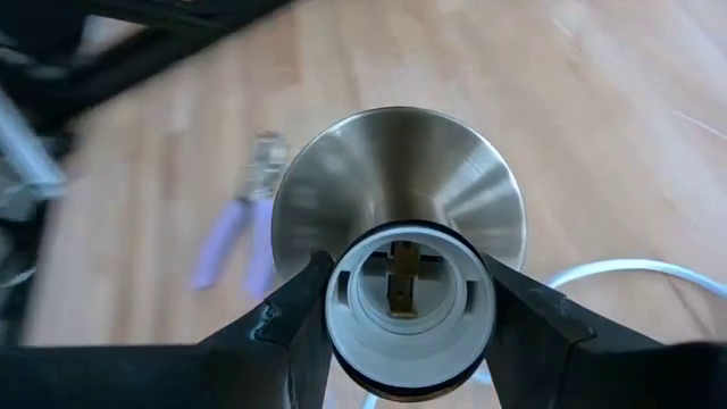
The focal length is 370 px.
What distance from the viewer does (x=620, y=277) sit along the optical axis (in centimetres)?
19.8

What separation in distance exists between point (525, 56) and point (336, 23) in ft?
0.61

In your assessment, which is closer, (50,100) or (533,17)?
(533,17)

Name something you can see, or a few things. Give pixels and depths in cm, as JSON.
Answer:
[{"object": "lamp socket", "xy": [354, 322], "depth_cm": 9.2}]

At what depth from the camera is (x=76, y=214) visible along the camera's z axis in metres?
0.40

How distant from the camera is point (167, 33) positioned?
445mm

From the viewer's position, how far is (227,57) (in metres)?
0.41

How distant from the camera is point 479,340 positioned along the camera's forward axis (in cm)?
8.5

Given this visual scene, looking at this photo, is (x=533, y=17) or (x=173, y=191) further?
(x=173, y=191)

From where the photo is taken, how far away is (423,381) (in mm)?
85

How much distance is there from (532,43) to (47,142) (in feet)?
1.74

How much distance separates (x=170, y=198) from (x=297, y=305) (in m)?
0.33

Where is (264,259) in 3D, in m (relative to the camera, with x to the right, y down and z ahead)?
(-0.079, 0.041, 0.281)

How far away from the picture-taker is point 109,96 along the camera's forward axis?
0.47 meters

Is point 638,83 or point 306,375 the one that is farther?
point 638,83

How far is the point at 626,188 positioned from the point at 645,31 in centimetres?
11.8

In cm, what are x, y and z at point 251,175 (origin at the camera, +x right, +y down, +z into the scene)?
(-9.9, -2.6, 31.6)

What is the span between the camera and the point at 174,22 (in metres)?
0.40
